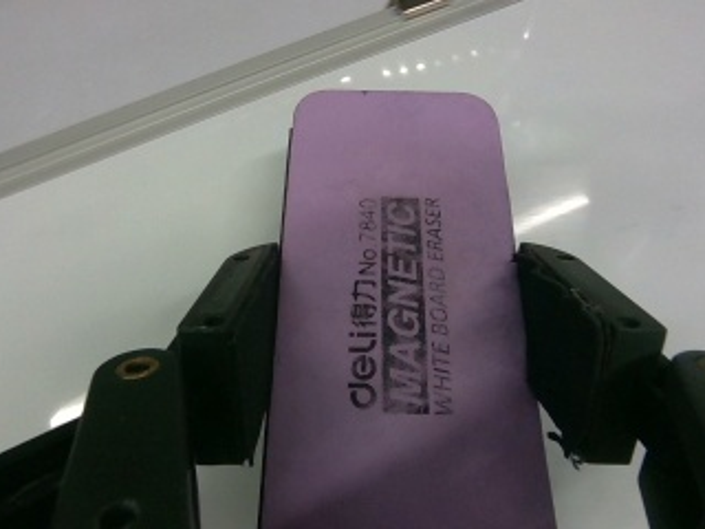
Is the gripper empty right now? No, it has an object between its jaws.
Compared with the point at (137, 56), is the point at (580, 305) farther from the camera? Nope.
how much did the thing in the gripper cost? Can't tell from the photo.
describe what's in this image A black two-jaw gripper holds a purple deli magnetic whiteboard eraser in front of a glossy white surface with a pale metallic strip running across it.
